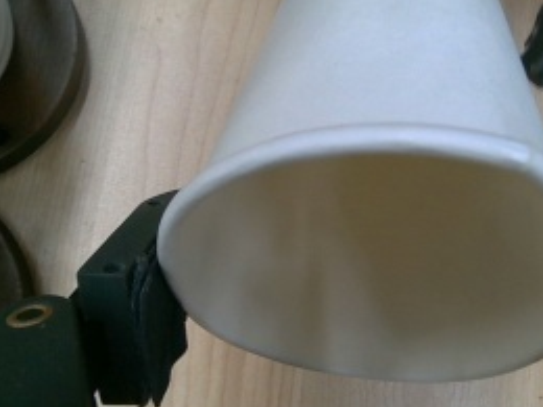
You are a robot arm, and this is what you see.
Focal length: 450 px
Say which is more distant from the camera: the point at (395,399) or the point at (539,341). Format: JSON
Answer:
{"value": "point at (395,399)"}
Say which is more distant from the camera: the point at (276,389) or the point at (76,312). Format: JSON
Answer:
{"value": "point at (276,389)"}
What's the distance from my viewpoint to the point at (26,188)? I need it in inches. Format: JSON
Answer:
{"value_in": 6.9}
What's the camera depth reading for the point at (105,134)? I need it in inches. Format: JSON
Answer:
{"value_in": 7.2}
